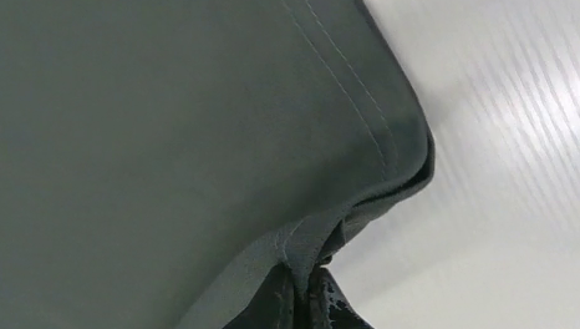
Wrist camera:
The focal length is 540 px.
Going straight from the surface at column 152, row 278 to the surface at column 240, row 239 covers 46 millimeters.
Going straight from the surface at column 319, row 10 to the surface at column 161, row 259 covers 118 millimeters.
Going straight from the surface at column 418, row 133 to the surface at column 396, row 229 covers 37 millimeters.
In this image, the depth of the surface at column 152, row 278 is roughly 225 millimeters.
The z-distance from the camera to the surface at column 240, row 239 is 209 millimeters.
